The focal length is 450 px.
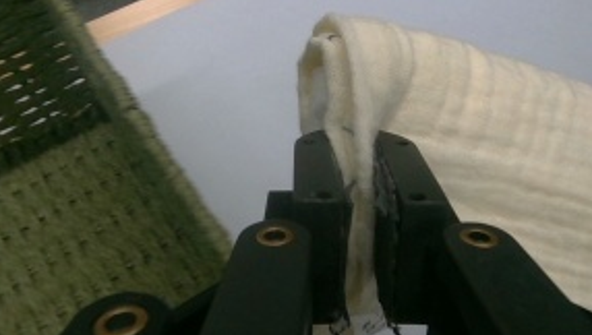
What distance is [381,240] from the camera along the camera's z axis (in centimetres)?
9.1

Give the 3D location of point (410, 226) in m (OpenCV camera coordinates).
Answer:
(0.021, 0.011, 0.081)

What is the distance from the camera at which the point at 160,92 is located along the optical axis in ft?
1.00

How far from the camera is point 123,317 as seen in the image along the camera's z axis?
65mm

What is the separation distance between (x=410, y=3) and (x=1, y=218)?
12.40 inches

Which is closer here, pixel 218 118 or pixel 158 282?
pixel 158 282

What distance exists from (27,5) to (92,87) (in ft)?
0.21

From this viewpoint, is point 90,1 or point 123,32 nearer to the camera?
point 123,32

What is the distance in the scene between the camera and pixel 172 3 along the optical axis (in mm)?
366

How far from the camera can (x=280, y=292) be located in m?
0.06

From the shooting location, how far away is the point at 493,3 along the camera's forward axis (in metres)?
0.35

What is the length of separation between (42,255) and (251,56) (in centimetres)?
18.0

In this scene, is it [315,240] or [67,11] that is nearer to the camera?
[315,240]

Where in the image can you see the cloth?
[545,170]

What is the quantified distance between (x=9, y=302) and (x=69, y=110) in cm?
11.7

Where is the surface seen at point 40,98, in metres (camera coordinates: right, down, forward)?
(-0.147, -0.040, 0.268)

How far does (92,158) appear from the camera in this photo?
0.921 ft

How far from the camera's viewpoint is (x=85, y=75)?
0.885 feet
